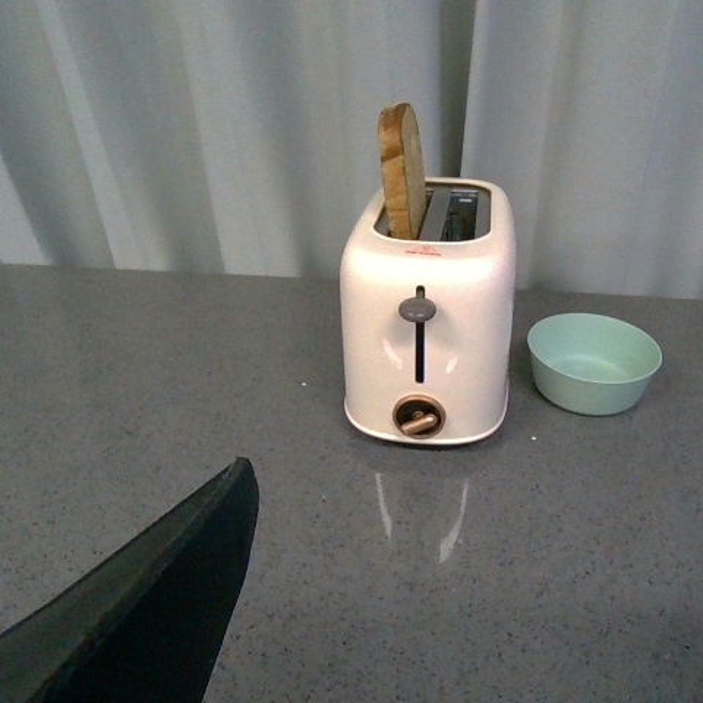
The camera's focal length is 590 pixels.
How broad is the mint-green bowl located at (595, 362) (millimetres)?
Something like 115 millimetres.
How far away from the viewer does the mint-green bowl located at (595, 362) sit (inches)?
Approximately 23 inches.
